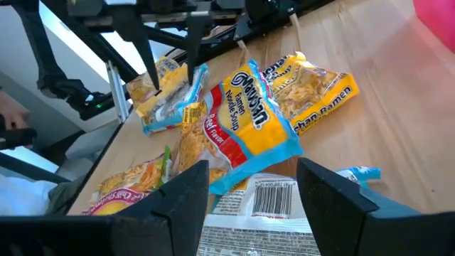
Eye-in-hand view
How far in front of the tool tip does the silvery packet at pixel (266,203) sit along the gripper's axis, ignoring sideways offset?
42 millimeters.

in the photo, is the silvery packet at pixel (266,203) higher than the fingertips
No.

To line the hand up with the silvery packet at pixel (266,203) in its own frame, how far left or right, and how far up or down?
Right 15 millimeters, down 54 millimeters.

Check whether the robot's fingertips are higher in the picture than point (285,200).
Yes.

